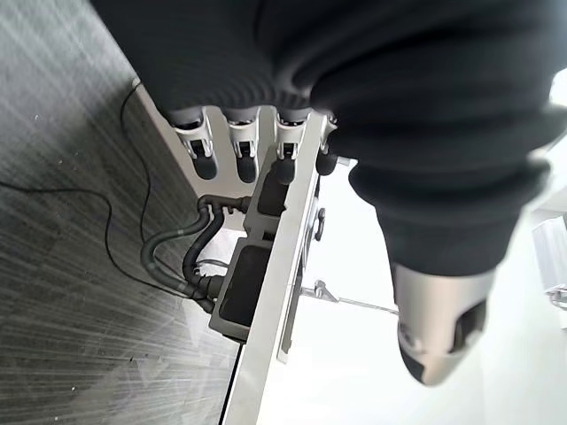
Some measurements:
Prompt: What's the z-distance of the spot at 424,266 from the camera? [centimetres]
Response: About 6.1 centimetres

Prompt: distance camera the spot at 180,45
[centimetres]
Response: About 6.8 centimetres

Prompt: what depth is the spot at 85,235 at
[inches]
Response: About 33.1 inches

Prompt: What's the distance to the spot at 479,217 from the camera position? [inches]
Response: About 2.1 inches

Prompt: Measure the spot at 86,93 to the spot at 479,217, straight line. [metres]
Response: About 0.974 metres

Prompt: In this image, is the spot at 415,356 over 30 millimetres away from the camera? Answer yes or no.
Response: Yes

